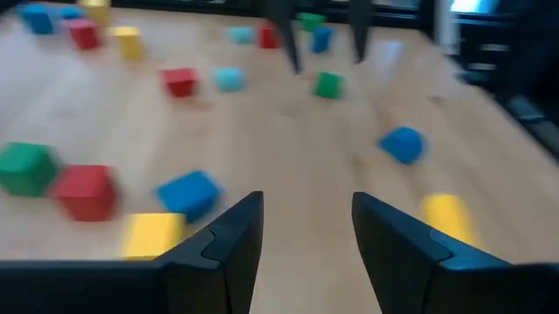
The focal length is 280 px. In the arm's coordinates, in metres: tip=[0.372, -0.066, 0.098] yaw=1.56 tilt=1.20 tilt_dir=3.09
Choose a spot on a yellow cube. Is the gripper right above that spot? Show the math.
Yellow cube: pixel (155, 229)
Spot straight below the gripper: (280, 312)
Offset right in the picture ≈ -0.081 m
Offset up in the picture ≈ 0.033 m
Picture right, in the arm's axes = (cos(yaw), sin(yaw)) = (cos(1.56), sin(1.56)) = (0.011, 1.000)
Picture up, in the arm's axes = (-sin(yaw), cos(yaw)) = (-1.000, 0.011)
Move = offset right × picture right + offset up × picture up = -0.081 × (0.011, 1.000) + 0.033 × (-1.000, 0.011) = (-0.034, -0.081) m
Goal = tip + move = (0.372, -0.066) + (-0.034, -0.081) = (0.338, -0.147) m
Length of the move = √((-0.034)² + (-0.081)²) = 0.088 m
Lined up (within 0.02 m)? 0.088 ≥ 0.02, so no
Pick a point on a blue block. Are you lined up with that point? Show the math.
Blue block: pixel (189, 195)
Spot straight below the gripper: (280, 312)
Offset right in the picture ≈ -0.070 m
Offset up in the picture ≈ 0.067 m
Picture right, in the arm's axes = (cos(yaw), sin(yaw)) = (cos(1.56), sin(1.56)) = (0.011, 1.000)
Picture up, in the arm's axes = (-sin(yaw), cos(yaw)) = (-1.000, 0.011)
Move = offset right × picture right + offset up × picture up = -0.070 × (0.011, 1.000) + 0.067 × (-1.000, 0.011) = (-0.068, -0.069) m
Goal = tip + move = (0.372, -0.066) + (-0.068, -0.069) = (0.304, -0.135) m
Length of the move = √((-0.068)² + (-0.069)²) = 0.097 m
Lined up (within 0.02 m)? 0.097 ≥ 0.02, so no
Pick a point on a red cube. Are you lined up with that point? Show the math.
Red cube: pixel (84, 187)
Spot straight below the gripper: (280, 312)
Offset right in the picture ≈ -0.138 m
Offset up in the picture ≈ 0.062 m
Picture right, in the arm's axes = (cos(yaw), sin(yaw)) = (cos(1.56), sin(1.56)) = (0.011, 1.000)
Picture up, in the arm's axes = (-sin(yaw), cos(yaw)) = (-1.000, 0.011)
Move = offset right × picture right + offset up × picture up = -0.138 × (0.011, 1.000) + 0.062 × (-1.000, 0.011) = (-0.064, -0.137) m
Goal = tip + move = (0.372, -0.066) + (-0.064, -0.137) = (0.308, -0.203) m
Length of the move = √((-0.064)² + (-0.137)²) = 0.151 m
Lined up (within 0.02 m)? 0.151 ≥ 0.02, so no
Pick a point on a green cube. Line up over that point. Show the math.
Green cube: pixel (30, 167)
Spot straight below the gripper: (280, 312)
Offset right in the picture ≈ -0.186 m
Offset up in the picture ≈ 0.079 m
Picture right, in the arm's axes = (cos(yaw), sin(yaw)) = (cos(1.56), sin(1.56)) = (0.011, 1.000)
Picture up, in the arm's axes = (-sin(yaw), cos(yaw)) = (-1.000, 0.011)
Move = offset right × picture right + offset up × picture up = -0.186 × (0.011, 1.000) + 0.079 × (-1.000, 0.011) = (-0.081, -0.185) m
Goal = tip + move = (0.372, -0.066) + (-0.081, -0.185) = (0.291, -0.251) m
Length of the move = √((-0.081)² + (-0.185)²) = 0.202 m
Already lined up (within 0.02 m)? 0.202 ≥ 0.02, so no
